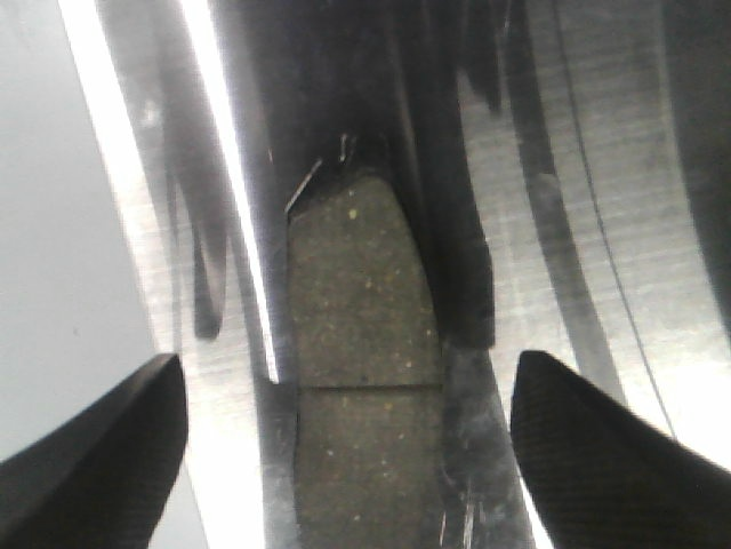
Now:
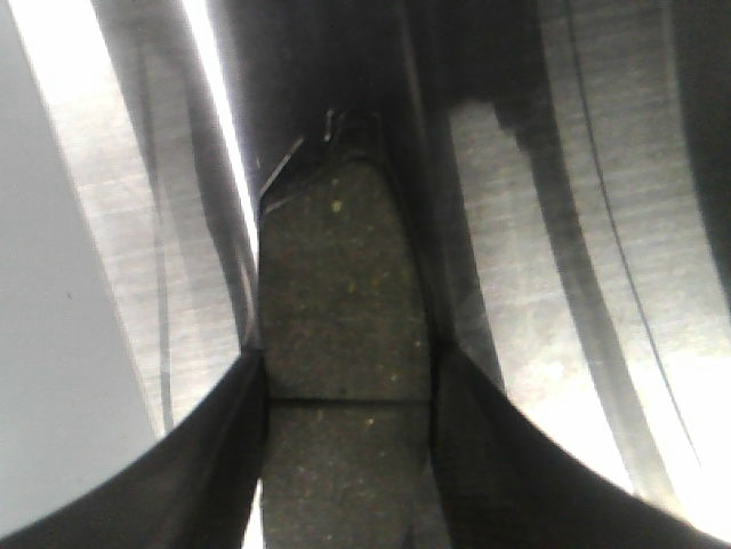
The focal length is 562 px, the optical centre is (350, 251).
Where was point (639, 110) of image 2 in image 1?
[633, 144]
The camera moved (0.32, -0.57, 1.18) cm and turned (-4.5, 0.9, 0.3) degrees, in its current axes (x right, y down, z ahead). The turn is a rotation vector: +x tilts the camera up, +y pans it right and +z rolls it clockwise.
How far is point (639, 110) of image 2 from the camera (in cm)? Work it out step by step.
Same point in image 1: (633, 144)
Lens distortion: small
Corrected for the turn = (633, 144) rotated by (4.5, -0.9, -0.3) degrees = (626, 97)
Disparity in x = 626 - 639 = -13 px
Pixels from centre = 626 - 350 = 276 px
Depth = (focal length × move right - pixels from centre × move ahead) / disparity = (562 × 0.32 - 276 × 1.18) / (-13) = (179.84 - 325.68) / (-13) = -145.84 / (-13) = 11.2 cm
